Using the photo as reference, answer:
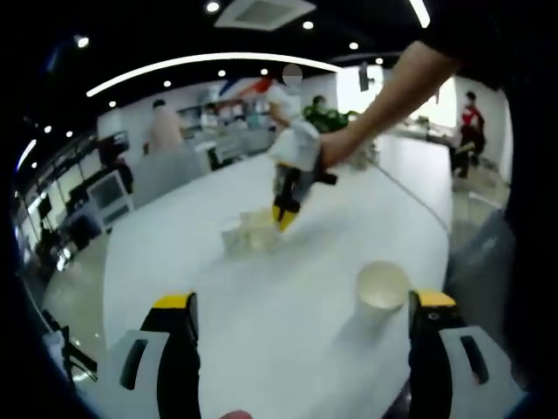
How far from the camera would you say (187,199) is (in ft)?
2.445

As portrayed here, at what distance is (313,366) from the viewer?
0.195 meters

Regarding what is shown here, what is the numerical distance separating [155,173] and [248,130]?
2253 millimetres

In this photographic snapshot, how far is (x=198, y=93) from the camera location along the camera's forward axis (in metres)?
3.670

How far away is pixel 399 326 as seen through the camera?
222mm

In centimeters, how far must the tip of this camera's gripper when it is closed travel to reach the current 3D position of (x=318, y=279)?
22.3

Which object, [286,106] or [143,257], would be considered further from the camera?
[286,106]

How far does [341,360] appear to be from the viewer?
0.196m

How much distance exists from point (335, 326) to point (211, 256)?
32.4 centimetres

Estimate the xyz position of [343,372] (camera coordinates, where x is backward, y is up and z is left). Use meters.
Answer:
(-0.180, -0.213, -0.061)

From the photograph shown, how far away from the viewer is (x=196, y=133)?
13.238 feet

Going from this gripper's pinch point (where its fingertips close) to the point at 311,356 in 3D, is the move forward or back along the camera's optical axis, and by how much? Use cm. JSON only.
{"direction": "forward", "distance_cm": 8.4}

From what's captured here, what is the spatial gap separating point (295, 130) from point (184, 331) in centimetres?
27.9

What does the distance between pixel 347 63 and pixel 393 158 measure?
540.4 centimetres

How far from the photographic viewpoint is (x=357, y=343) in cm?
21.6

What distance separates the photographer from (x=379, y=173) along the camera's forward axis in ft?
2.521

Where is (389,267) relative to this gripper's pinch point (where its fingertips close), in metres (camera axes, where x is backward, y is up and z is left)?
(-0.094, -0.019, -0.121)

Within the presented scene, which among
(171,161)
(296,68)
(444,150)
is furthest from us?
(296,68)

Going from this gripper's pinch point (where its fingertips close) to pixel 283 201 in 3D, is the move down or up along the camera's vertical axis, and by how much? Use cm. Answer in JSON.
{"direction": "up", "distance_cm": 7.6}

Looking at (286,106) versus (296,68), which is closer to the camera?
(286,106)

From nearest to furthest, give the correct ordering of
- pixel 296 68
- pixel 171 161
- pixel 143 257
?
pixel 143 257 < pixel 171 161 < pixel 296 68

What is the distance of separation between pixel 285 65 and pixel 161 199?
245.69 inches

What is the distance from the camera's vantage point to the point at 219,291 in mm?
319

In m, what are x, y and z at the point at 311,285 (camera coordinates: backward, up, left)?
(-0.321, -0.129, -0.023)

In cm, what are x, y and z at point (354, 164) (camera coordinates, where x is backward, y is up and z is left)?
(-83.7, 23.9, -26.2)

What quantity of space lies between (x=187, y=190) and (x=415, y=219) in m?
1.017

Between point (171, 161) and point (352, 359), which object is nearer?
point (352, 359)
